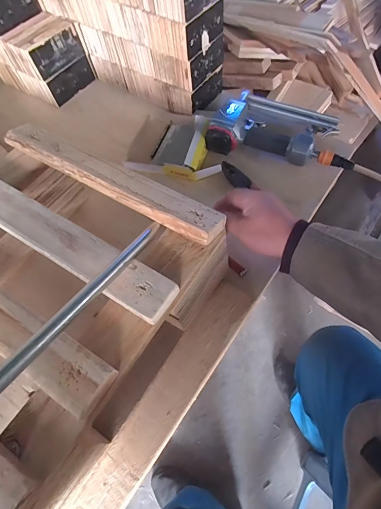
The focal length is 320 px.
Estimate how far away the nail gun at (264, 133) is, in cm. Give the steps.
Edges: (206, 114), (338, 134)
True size: about 25.9 cm
Apparent size = sqrt((338 - 206)^2 + (134 - 114)^2) = 134 px
Depth = focal length * true size / apparent size = 320 * 25.9 / 134 = 61.9 cm
